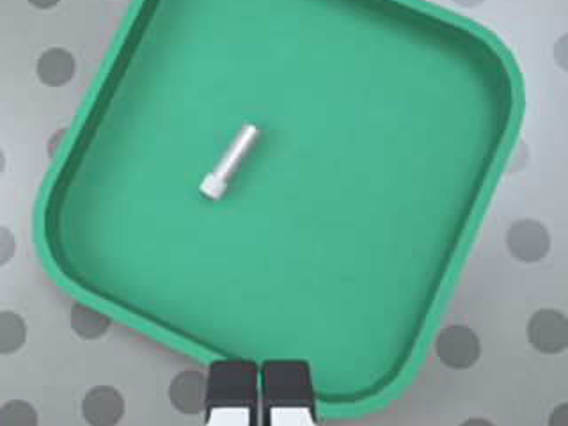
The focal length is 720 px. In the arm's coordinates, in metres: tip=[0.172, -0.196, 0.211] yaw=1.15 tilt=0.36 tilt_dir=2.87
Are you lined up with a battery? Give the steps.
Battery: at (231, 160)
Spot straight below the gripper: (282, 313)
Offset right in the picture ≈ -0.030 m
Offset up in the picture ≈ 0.093 m
Picture right, in the arm's axes = (cos(yaw), sin(yaw)) = (cos(1.15), sin(1.15)) = (0.408, 0.913)
Picture up, in the arm's axes = (-sin(yaw), cos(yaw)) = (-0.913, 0.408)
Move = offset right * picture right + offset up * picture up = -0.030 * (0.408, 0.913) + 0.093 * (-0.913, 0.408) = (-0.097, 0.011) m
New position = tip + move = (0.172, -0.196) + (-0.097, 0.011) = (0.075, -0.185) m
Distance to move = sqrt((-0.097)^2 + 0.011^2) = 0.098 m
Lined up (within 0.02 m)? 0.098 >= 0.02, so no
